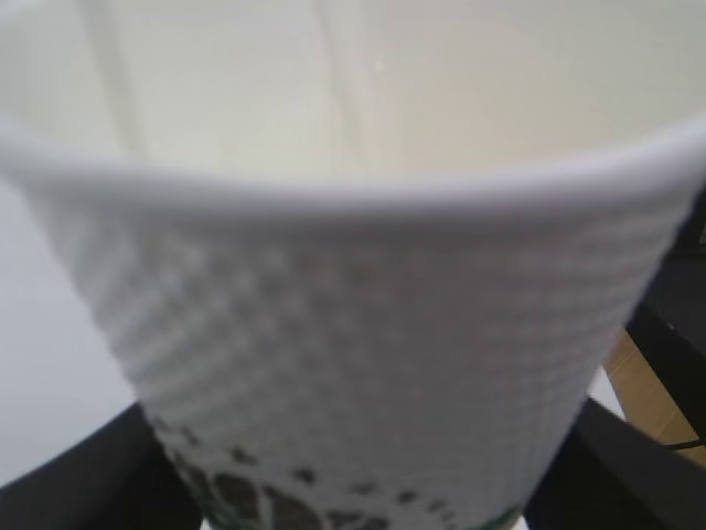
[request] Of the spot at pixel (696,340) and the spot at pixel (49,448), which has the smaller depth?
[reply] the spot at pixel (49,448)
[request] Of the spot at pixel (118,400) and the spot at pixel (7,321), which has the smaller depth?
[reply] the spot at pixel (118,400)
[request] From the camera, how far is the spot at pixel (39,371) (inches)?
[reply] 12.3 inches
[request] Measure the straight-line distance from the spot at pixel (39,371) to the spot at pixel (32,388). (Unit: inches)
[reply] 0.5 inches
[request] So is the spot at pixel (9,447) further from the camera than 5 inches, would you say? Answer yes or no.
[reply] yes
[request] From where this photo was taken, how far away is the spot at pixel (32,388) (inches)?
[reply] 11.9 inches
